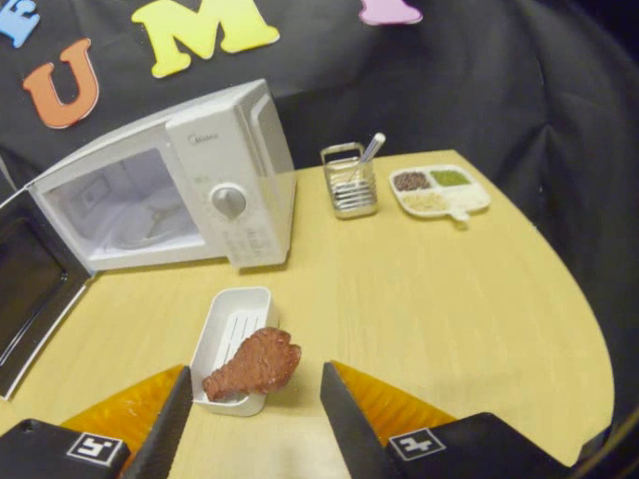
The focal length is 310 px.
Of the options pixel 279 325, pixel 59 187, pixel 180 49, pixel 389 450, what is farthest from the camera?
pixel 180 49

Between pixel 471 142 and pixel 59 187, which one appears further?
pixel 471 142

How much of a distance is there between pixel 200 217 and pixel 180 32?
0.654 m

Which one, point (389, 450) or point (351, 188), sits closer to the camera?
point (389, 450)

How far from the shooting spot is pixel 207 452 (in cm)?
19.9

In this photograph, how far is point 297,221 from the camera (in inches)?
20.67

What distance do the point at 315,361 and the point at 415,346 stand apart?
0.354 feet

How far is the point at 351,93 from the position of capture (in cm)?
67.9

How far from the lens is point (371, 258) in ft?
1.362

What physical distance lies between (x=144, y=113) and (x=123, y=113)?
6.9cm

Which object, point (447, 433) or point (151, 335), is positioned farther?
point (151, 335)

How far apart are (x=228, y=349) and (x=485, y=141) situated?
0.873m

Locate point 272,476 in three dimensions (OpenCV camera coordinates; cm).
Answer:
(-2.2, 23.2, 17.7)

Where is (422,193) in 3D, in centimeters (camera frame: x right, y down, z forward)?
(19.2, -9.5, 52.0)

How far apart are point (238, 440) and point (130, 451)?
0.212 metres

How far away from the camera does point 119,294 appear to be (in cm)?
41.5

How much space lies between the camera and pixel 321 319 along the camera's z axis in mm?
337

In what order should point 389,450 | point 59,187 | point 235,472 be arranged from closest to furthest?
point 389,450 < point 235,472 < point 59,187

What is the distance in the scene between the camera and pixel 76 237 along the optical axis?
1.355ft

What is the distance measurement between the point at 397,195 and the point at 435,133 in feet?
1.188

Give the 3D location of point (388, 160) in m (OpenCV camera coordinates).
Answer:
(0.176, -0.216, 0.691)

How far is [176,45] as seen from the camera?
1.866 feet

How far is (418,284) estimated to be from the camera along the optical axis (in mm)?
358
